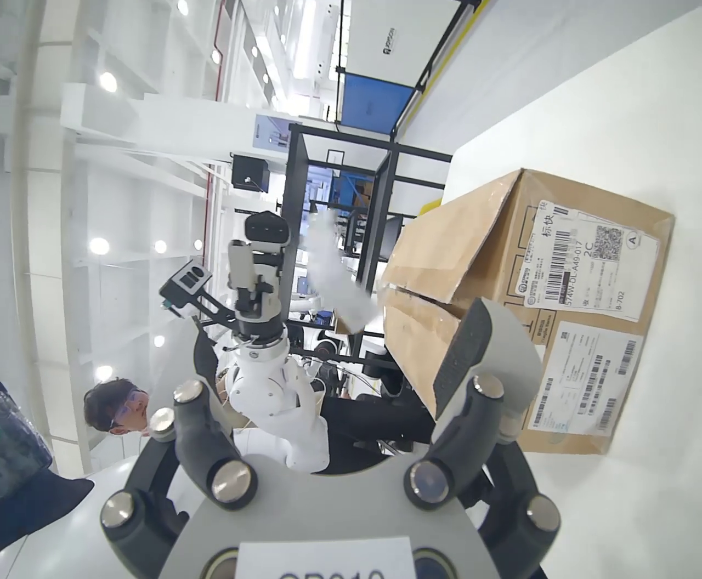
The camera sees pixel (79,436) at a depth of 130 inches.
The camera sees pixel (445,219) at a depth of 12 inches.
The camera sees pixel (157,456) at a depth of 3 inches.
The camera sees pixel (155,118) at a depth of 146 inches.
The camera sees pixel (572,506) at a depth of 10 inches.
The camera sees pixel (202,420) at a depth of 3 inches.
